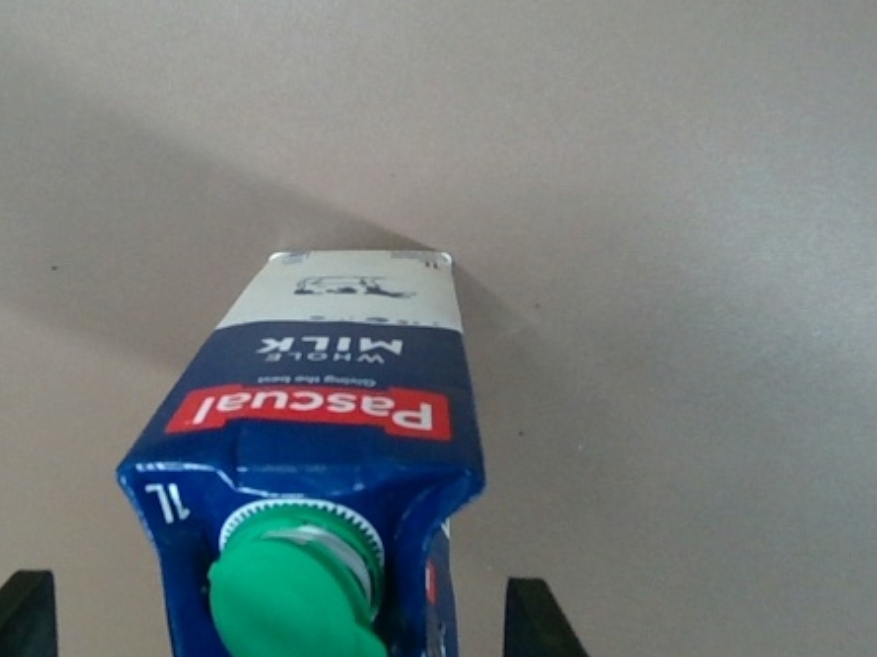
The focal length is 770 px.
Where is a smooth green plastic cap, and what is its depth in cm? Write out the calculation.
Pixel: (294, 612)
Opposite edges: (216, 623), (375, 608)
Apparent size = √((375 − 216)² + (623 − 608)²) = 160 px
Actual size ≈ 2.9 cm
Depth = focal length × actual size / apparent size = 770 × 2.9 / 160 = 14.0 cm
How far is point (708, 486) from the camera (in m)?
0.335
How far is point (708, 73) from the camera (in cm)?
28.5
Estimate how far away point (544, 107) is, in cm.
29.4
